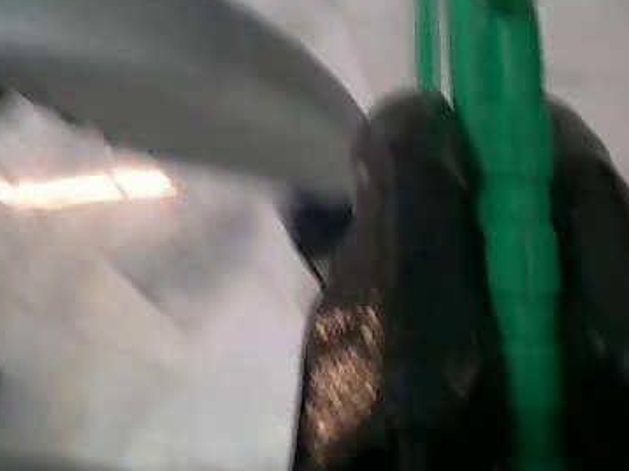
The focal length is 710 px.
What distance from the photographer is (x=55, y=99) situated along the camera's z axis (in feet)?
1.10

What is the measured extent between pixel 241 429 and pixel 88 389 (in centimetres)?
22.4

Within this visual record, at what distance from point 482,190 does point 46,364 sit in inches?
40.22

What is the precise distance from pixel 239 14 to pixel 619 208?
14.18 inches

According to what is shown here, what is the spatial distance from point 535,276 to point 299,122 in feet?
1.20

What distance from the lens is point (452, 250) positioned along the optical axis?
0.200ft

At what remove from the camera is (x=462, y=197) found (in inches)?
2.58

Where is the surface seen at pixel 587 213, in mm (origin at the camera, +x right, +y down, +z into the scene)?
(25, -2, 61)

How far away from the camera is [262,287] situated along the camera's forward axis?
938mm

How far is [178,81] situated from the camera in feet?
1.17

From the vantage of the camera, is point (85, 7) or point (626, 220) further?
point (85, 7)

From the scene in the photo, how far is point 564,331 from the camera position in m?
0.06

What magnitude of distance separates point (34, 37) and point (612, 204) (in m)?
0.30

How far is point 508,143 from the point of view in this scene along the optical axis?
63mm

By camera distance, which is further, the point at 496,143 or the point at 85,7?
the point at 85,7

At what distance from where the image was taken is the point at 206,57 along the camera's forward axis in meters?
0.36

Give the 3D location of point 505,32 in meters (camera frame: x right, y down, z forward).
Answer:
(0.018, -0.019, 0.064)

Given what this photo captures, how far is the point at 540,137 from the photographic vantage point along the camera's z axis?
0.208 ft

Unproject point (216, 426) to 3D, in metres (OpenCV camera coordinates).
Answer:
(-0.112, 0.227, 0.881)
